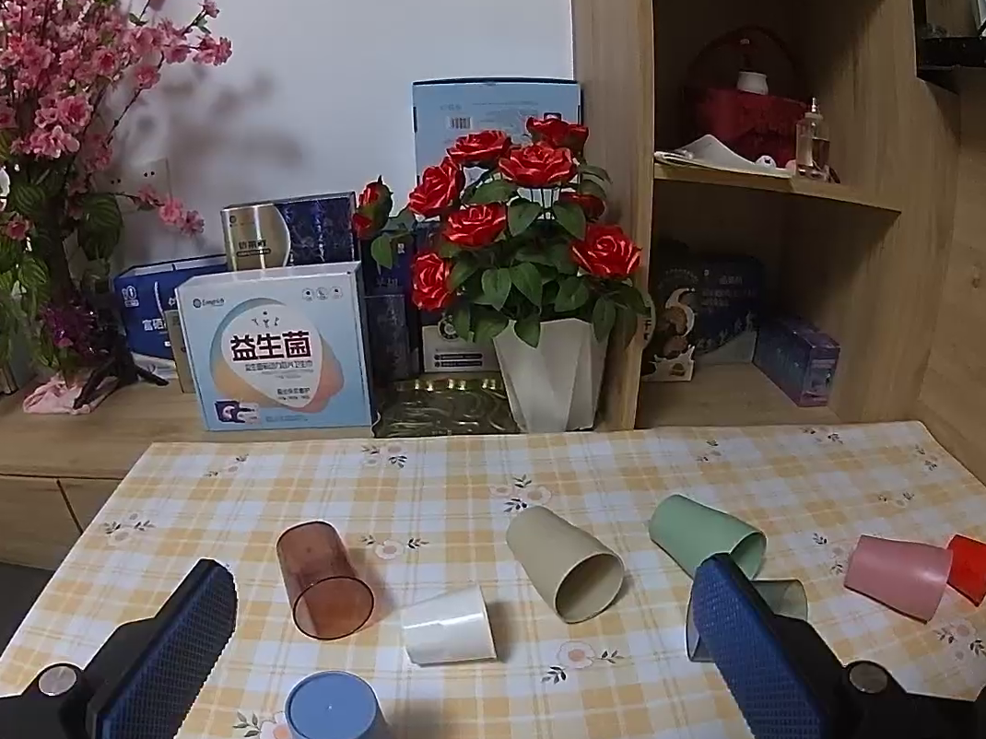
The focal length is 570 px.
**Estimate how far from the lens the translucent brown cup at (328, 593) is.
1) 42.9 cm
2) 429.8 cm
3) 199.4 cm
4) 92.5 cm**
1

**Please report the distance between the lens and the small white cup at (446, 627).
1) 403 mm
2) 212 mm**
1

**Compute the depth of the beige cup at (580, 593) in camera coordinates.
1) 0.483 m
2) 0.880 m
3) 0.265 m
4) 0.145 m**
1

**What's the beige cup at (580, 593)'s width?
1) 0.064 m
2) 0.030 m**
1

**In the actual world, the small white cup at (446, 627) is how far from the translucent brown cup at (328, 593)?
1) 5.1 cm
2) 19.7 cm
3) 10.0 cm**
3

